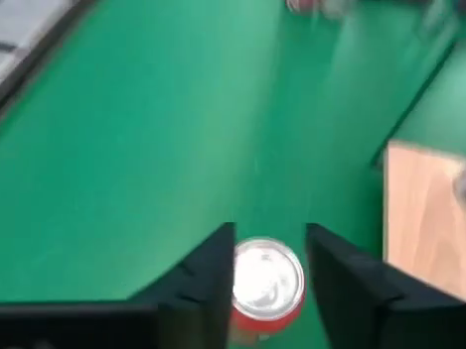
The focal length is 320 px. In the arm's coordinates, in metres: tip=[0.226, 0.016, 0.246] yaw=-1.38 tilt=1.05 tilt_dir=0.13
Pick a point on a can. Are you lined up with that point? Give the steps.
Can: pixel (269, 282)
Spot straight below the gripper: (240, 327)
Gap right in the picture ≈ 0.017 m
Gap up in the picture ≈ 0.025 m
Picture right, in the arm's axes = (cos(yaw), sin(yaw)) = (cos(-1.38), sin(-1.38)) = (0.190, -0.982)
Picture up, in the arm's axes = (-sin(yaw), cos(yaw)) = (0.982, 0.190)
Move = gap right * picture right + gap up * picture up = 0.017 * (0.190, -0.982) + 0.025 * (0.982, 0.190) = (0.028, -0.012) m
New position = tip + move = (0.226, 0.016) + (0.028, -0.012) = (0.254, 0.004) m
Distance to move = sqrt(0.028^2 + (-0.012)^2) = 0.030 m
Lined up (within 0.02 m)? 0.030 >= 0.02, so no
